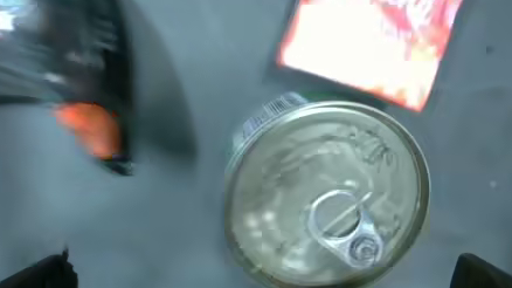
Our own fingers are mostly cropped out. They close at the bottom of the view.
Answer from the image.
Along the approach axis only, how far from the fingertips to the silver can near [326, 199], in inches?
~1.7 inches
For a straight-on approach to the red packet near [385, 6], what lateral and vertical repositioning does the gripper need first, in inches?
1.6 inches right and 2.3 inches up
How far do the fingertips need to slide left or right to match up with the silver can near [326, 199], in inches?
0.9 inches right
